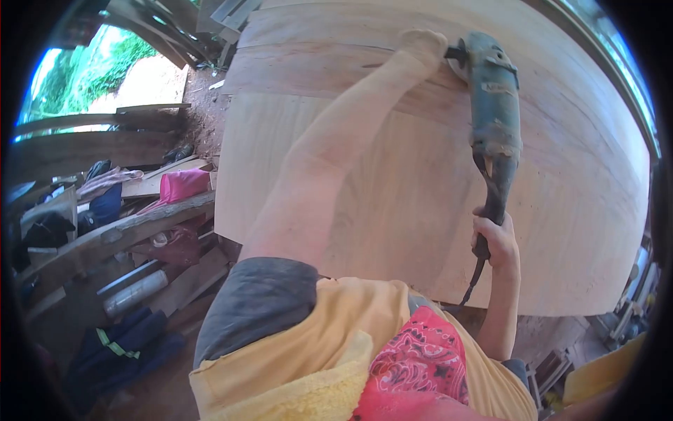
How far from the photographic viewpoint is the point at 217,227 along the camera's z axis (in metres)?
0.568

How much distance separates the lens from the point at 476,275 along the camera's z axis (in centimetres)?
36.2

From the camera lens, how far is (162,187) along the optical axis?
85.4 cm

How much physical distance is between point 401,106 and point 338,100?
0.213 m

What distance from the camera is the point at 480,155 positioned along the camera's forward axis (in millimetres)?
309

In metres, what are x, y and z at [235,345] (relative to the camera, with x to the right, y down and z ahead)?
(-0.077, 0.102, 0.126)

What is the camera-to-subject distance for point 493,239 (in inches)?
11.60

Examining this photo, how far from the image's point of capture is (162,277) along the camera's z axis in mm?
1009

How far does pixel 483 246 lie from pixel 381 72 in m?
0.355

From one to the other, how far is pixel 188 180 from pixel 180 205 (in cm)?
15.6

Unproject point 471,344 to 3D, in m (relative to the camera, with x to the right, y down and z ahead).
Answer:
(0.194, 0.193, 0.224)

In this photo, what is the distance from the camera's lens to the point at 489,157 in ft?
0.949

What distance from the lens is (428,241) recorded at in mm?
457

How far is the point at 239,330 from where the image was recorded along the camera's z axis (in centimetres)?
13.5

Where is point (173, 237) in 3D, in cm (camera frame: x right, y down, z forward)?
(-78.5, 12.4, 80.8)
